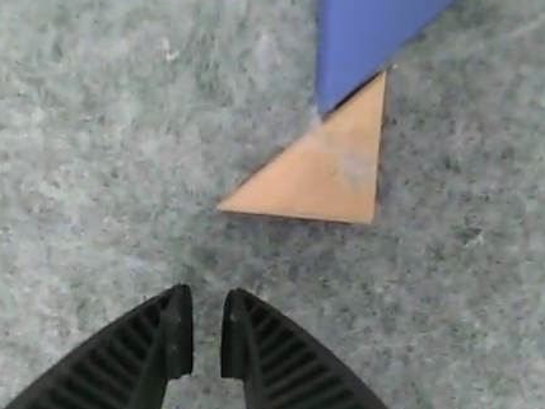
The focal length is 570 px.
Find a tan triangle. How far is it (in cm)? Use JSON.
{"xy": [321, 179], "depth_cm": 12.8}
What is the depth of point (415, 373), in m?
0.14
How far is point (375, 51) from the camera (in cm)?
12.7
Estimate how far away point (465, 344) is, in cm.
14.6
